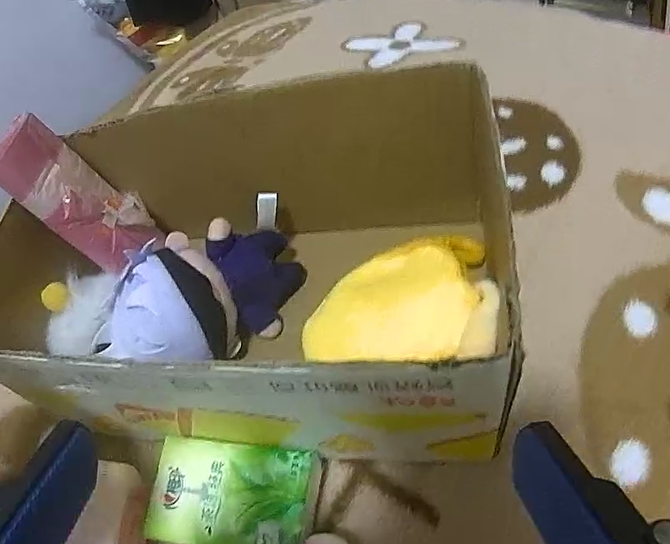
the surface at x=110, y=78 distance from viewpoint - 122.1 centimeters
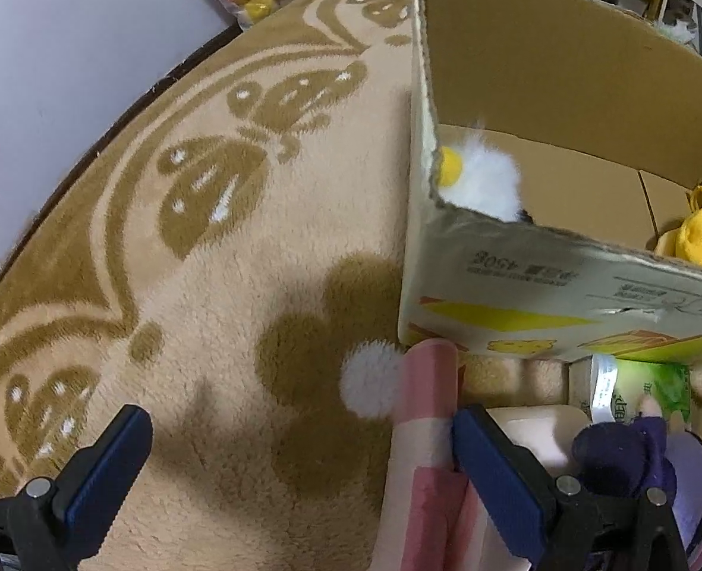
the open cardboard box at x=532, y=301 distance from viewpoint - 9.0 centimeters
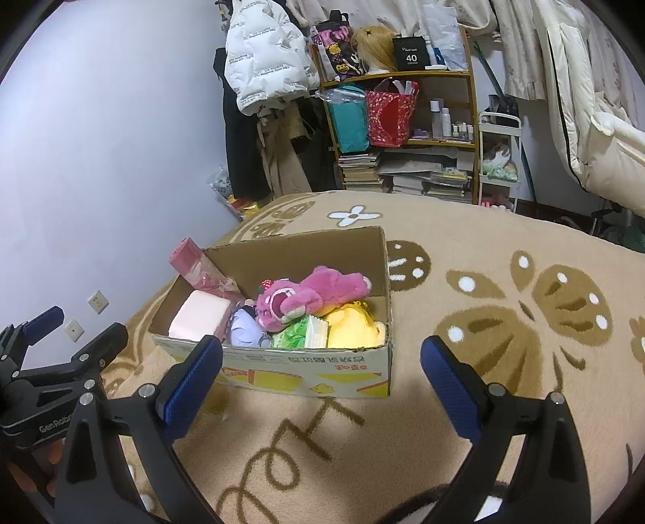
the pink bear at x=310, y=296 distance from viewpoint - 23.0 centimeters
